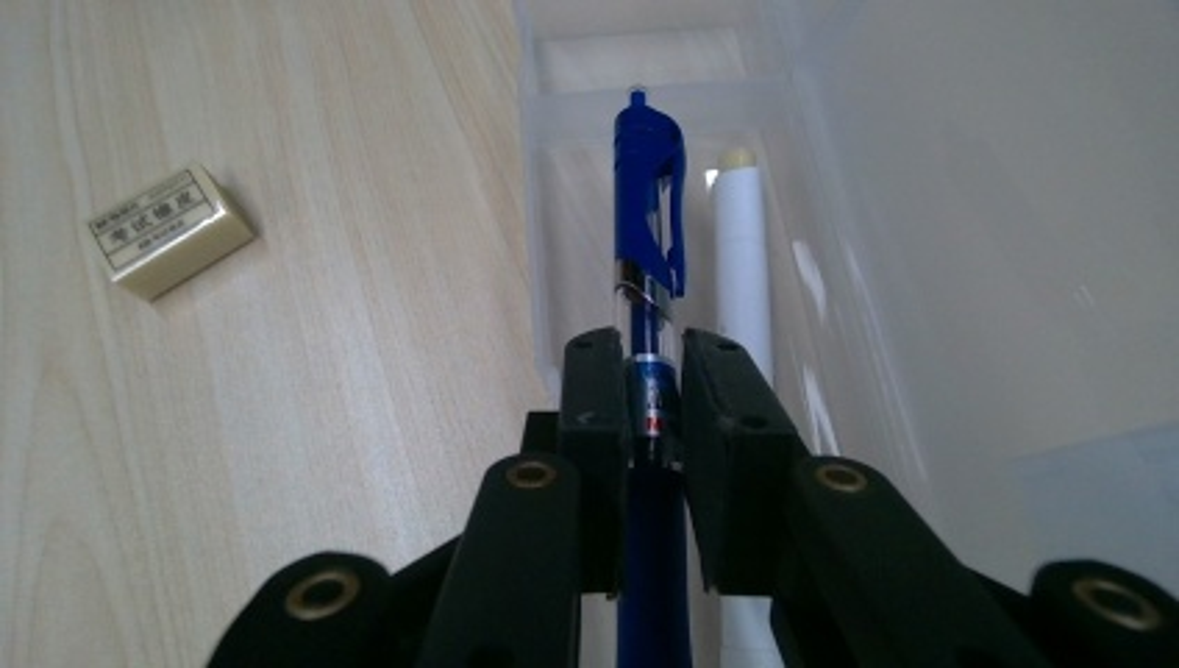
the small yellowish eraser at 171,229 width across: 0.032 m.
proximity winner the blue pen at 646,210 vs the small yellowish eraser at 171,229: The blue pen.
